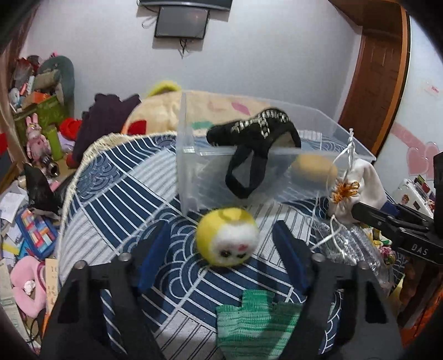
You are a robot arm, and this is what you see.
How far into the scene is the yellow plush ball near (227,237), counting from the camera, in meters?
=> 0.107 meters.
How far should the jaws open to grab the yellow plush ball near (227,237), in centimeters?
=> 4.7 centimeters.
